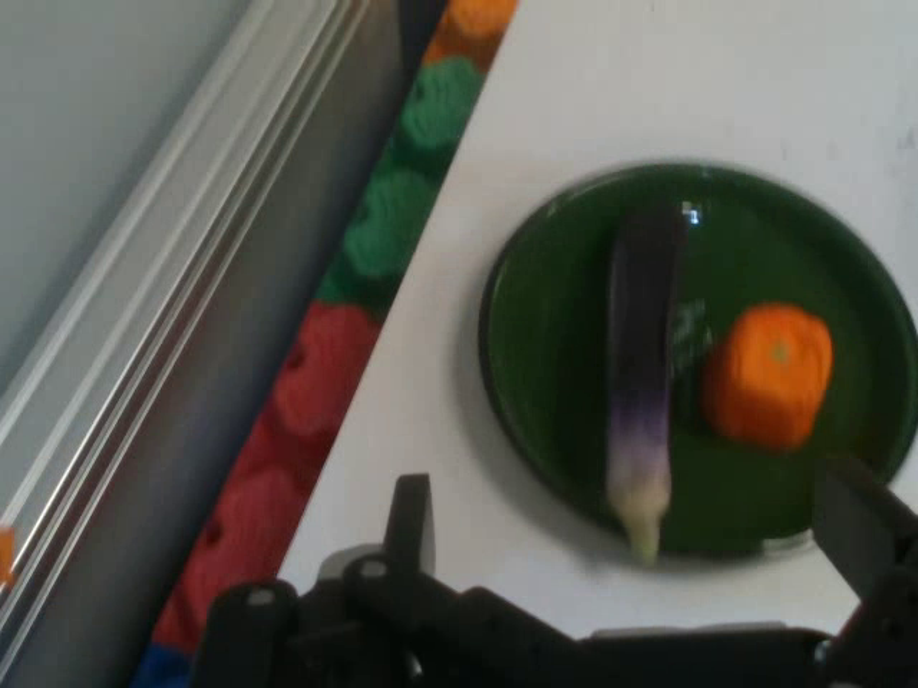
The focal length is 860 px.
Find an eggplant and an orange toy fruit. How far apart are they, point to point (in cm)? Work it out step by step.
Eggplant: pixel (643, 379), depth ≈ 41.9 cm
Orange toy fruit: pixel (769, 373), depth ≈ 42.2 cm
Difference in the image plane ≈ 6.1 cm
Depth difference = 42.2 - 41.9 = 0.3 cm
Straight-line distance = sqrt(difference in the image plane^2 + depth difference^2) = sqrt(6.1^2 + 0.3^2) = 6.1 cm
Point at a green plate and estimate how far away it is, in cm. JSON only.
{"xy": [544, 346], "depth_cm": 47.1}
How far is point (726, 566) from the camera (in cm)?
41.8
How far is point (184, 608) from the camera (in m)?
0.60
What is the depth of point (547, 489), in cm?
43.7
